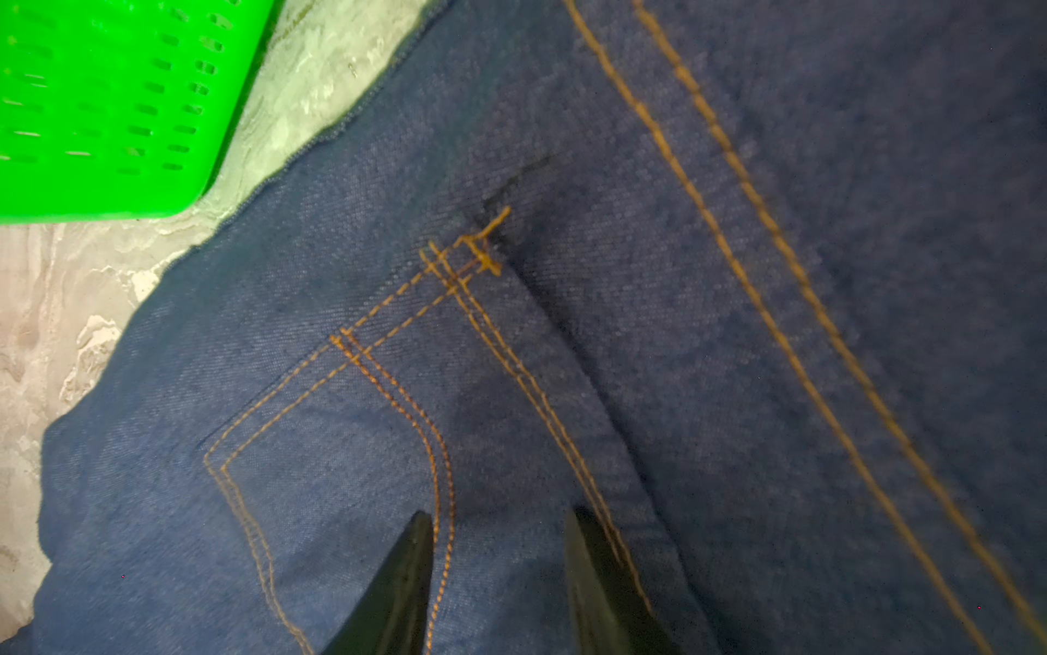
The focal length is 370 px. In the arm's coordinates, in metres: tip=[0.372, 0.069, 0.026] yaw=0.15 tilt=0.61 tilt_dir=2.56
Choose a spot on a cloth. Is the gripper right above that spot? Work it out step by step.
Cloth: at (732, 344)
Spot straight below the gripper: (502, 519)
Error right in the image ≈ 0.051 m
Error up in the image ≈ 0.047 m
Image right, in the arm's axes = (cos(yaw), sin(yaw)) = (cos(0.15), sin(0.15)) = (0.989, 0.149)
Image up, in the arm's axes = (-sin(yaw), cos(yaw)) = (-0.149, 0.989)
Move = error right · image right + error up · image up = 0.051 · (0.989, 0.149) + 0.047 · (-0.149, 0.989) = (0.043, 0.054) m
Target = tip + move = (0.372, 0.069) + (0.043, 0.054) = (0.415, 0.123) m
Length of the move = √(0.043² + 0.054²) = 0.069 m
Lined up (within 0.02 m)? 0.069 ≥ 0.02, so no
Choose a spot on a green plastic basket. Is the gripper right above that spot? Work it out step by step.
Green plastic basket: at (125, 78)
Spot straight below the gripper: (502, 519)
Error right in the image ≈ -0.103 m
Error up in the image ≈ 0.115 m
Image right, in the arm's axes = (cos(yaw), sin(yaw)) = (cos(0.15), sin(0.15)) = (0.989, 0.149)
Image up, in the arm's axes = (-sin(yaw), cos(yaw)) = (-0.149, 0.989)
Move = error right · image right + error up · image up = -0.103 · (0.989, 0.149) + 0.115 · (-0.149, 0.989) = (-0.119, 0.098) m
Target = tip + move = (0.372, 0.069) + (-0.119, 0.098) = (0.253, 0.167) m
Length of the move = √((-0.119)² + 0.098²) = 0.154 m
Lined up (within 0.02 m)? 0.154 ≥ 0.02, so no
